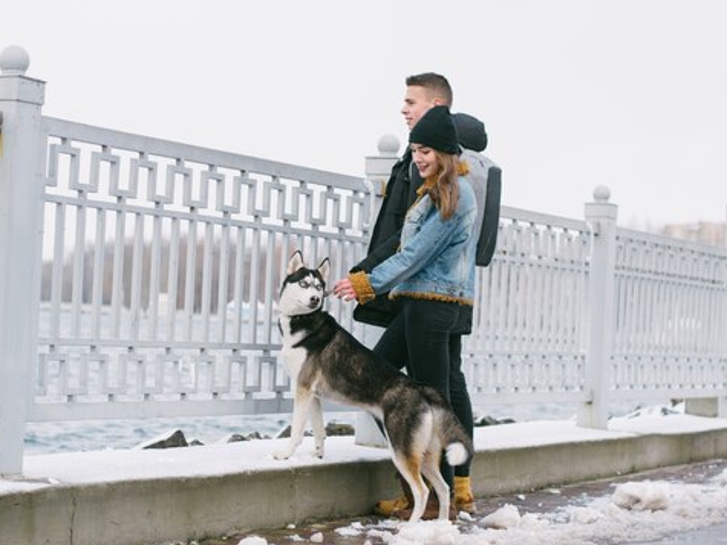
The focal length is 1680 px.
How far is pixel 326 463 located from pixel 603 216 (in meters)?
4.33

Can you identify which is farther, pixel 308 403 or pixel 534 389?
pixel 534 389

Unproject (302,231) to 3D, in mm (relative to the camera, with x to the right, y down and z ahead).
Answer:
(-327, -217, 8985)

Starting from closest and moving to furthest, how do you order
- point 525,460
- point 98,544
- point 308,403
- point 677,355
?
point 98,544 < point 308,403 < point 525,460 < point 677,355

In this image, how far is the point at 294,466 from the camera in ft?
27.1

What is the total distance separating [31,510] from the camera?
21.8ft

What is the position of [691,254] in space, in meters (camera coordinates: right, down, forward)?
(2.69, -0.14, 13.86)

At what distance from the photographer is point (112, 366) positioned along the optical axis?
25.2 feet

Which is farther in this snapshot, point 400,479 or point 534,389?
point 534,389

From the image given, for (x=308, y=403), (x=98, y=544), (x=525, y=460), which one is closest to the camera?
(x=98, y=544)

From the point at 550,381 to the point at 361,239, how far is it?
2663 millimetres

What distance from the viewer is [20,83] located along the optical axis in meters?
6.97

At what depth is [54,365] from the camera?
7.34 m

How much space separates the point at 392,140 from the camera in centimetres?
960

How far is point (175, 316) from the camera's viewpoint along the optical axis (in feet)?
26.6

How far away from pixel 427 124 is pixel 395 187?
25.0 inches

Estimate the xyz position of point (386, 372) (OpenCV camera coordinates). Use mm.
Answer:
(112, 490, 8221)

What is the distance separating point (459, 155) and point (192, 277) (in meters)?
1.48

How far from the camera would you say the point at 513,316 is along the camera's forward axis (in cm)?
1114

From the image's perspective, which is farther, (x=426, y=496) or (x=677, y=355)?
(x=677, y=355)

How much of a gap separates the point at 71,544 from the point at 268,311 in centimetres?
222

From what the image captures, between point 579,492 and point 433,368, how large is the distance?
256cm

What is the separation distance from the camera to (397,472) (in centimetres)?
899
